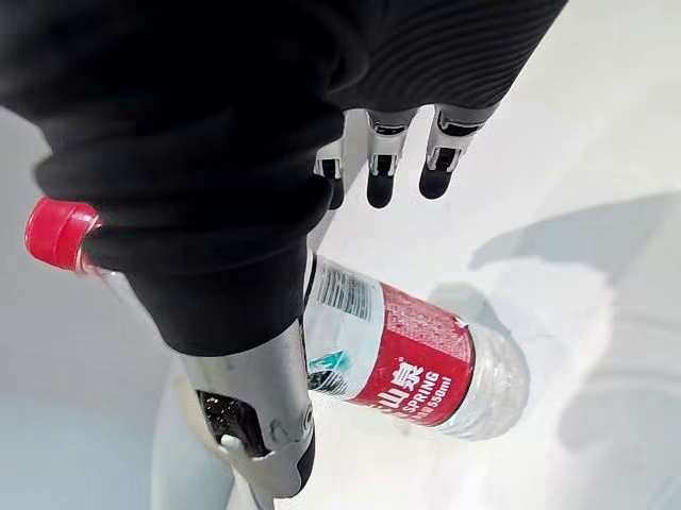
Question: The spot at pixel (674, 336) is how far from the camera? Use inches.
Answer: 4.3

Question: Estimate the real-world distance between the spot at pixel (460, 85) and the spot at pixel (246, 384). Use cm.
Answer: 7.9

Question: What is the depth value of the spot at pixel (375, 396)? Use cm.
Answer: 13.2

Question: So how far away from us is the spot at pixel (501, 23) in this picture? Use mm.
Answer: 55

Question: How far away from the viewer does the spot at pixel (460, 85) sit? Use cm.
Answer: 7.1

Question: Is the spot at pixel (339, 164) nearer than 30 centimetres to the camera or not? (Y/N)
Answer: Y

